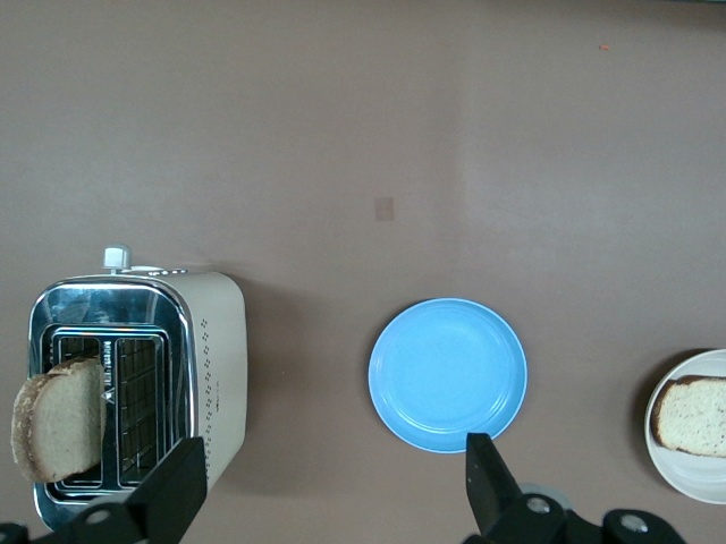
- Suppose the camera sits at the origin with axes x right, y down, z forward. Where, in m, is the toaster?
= (-0.182, 0.047, 0.394)
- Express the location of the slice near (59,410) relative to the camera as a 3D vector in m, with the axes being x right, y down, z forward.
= (-0.266, 0.116, 0.377)
